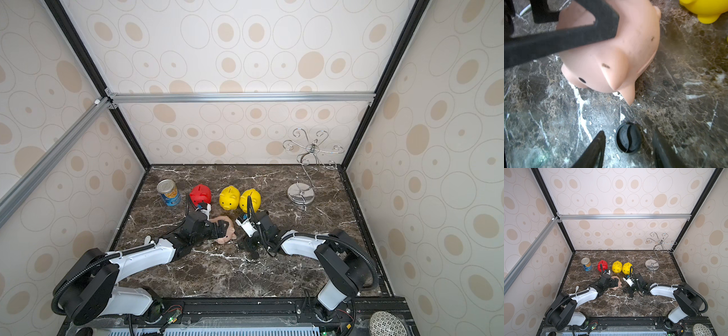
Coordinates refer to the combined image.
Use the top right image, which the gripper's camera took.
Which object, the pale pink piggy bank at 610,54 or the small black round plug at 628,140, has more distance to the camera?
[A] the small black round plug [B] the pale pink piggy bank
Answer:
A
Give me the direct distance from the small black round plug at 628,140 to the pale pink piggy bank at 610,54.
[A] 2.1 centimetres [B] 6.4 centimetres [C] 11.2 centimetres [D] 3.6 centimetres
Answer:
C
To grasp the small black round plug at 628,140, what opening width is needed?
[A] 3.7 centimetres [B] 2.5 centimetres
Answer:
A
